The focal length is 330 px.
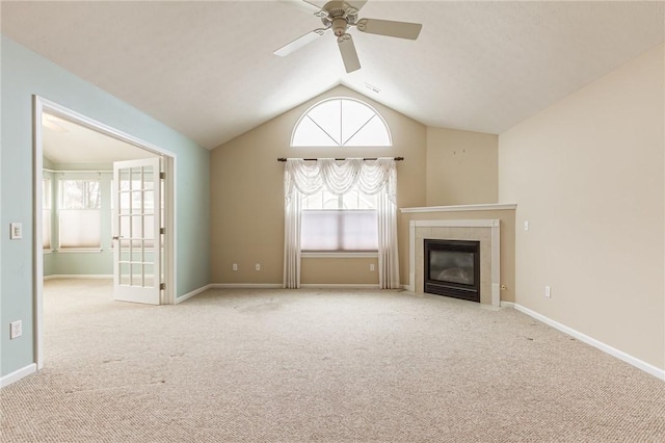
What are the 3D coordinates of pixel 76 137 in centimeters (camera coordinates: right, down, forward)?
(-509, -166, 664)

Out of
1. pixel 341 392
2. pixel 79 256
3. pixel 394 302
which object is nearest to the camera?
pixel 341 392

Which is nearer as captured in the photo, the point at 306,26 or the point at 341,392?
the point at 341,392

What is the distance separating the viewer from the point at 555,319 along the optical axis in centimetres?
372

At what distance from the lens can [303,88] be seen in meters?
5.31

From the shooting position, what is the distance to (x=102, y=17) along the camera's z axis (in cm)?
260

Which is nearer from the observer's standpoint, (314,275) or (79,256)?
(314,275)

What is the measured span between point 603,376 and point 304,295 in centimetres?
371

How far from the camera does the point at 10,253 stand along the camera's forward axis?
2387 mm

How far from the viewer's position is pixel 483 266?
15.8 feet

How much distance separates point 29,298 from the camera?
253cm

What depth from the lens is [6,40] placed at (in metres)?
2.36

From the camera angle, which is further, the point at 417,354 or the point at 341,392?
the point at 417,354

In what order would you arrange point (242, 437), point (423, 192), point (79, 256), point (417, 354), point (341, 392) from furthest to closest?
point (79, 256)
point (423, 192)
point (417, 354)
point (341, 392)
point (242, 437)

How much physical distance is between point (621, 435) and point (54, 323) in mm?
5114

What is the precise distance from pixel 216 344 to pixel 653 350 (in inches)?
142

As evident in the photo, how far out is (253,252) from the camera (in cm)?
591

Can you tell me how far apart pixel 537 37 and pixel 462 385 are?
2940 mm

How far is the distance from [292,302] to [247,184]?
230cm

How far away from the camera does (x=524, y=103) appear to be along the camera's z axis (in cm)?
402

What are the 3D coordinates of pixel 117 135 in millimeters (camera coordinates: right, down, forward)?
(-2313, -924, 3607)

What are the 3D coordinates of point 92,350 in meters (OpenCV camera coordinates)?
(-2.14, 1.16, 2.99)

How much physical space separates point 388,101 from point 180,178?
3.54 metres
